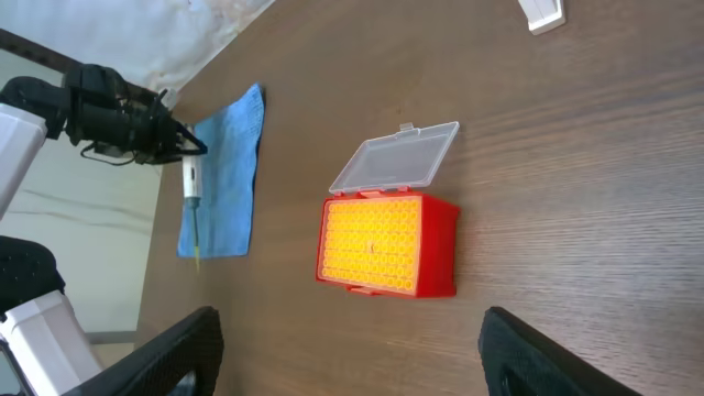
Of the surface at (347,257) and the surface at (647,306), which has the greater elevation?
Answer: The surface at (347,257) is higher.
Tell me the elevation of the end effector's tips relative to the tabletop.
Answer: The drop is 8.7 inches.
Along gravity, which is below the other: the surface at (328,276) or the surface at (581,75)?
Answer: It's the surface at (581,75).
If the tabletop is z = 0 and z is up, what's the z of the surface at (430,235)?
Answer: It's 1.7 inches up.
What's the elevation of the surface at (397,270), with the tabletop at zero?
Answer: Its height is 2.3 inches.
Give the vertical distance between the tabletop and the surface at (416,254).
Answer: Its height is 2.2 inches.
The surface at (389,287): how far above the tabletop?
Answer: It's 2.2 inches up.
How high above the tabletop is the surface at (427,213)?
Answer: It's 1.9 inches up.
